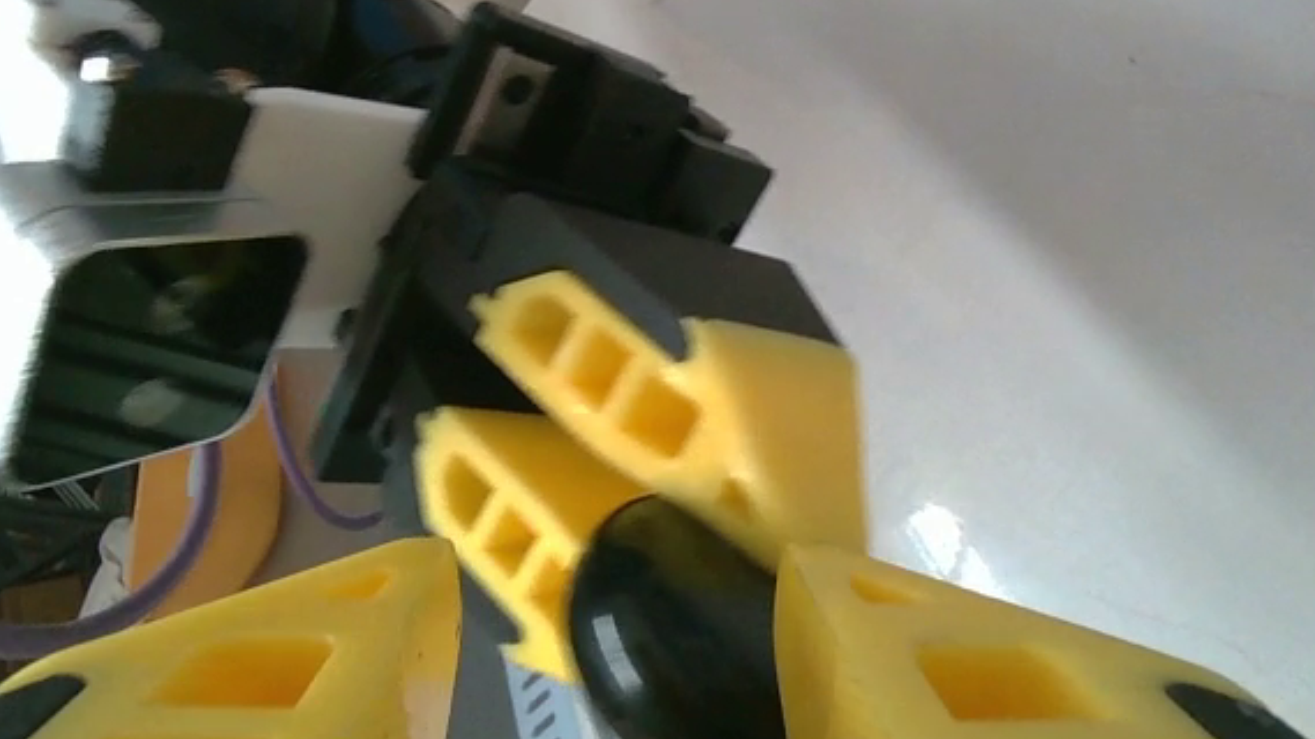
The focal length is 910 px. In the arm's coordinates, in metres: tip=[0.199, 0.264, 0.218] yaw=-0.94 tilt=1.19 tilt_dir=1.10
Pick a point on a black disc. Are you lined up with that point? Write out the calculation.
Black disc: at (692, 684)
Going straight down, the gripper lands at: (629, 583)
Gap right in the image ≈ 0.007 m
Gap up in the image ≈ -0.010 m
Image right, in the arm's axes = (cos(yaw), sin(yaw)) = (cos(-0.94), sin(-0.94)) = (0.590, -0.808)
Image up, in the arm's axes = (-sin(yaw), cos(yaw)) = (0.808, 0.590)
Move = gap right * image right + gap up * image up = 0.007 * (0.590, -0.808) + (-0.010) * (0.808, 0.590) = (-0.004, -0.012) m
Goal = tip + move = (0.199, 0.264) + (-0.004, -0.012) = (0.195, 0.252) m
Length of the move = sqrt((-0.004)^2 + (-0.012)^2) = 0.013 m
Lined up (within 0.02 m)? 0.013 < 0.02, so yes
